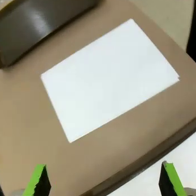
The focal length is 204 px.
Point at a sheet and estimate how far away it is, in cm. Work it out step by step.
Position in the image: (109, 77)
Opposite edges: (54, 109), (156, 48)
Apparent size = √((156 - 54)² + (109 - 48)²) = 119 px
True size ≈ 30.1 cm
Distance from the camera = focal length × true size / apparent size = 204 × 30.1 / 119 = 51.6 cm
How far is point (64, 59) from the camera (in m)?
0.54
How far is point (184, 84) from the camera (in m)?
0.45
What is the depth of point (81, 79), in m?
0.51
